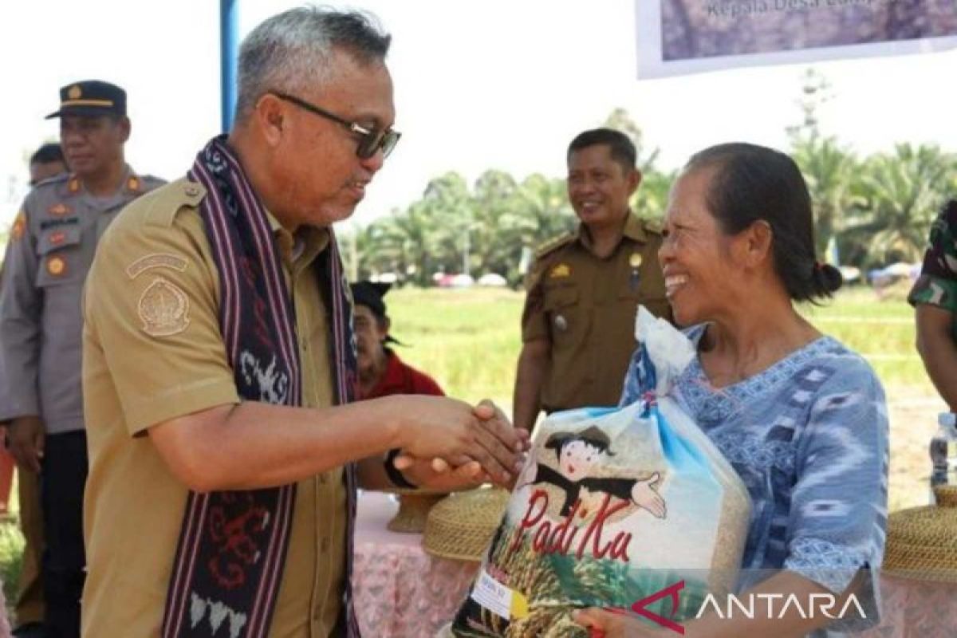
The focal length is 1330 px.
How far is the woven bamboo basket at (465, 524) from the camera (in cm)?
338.7
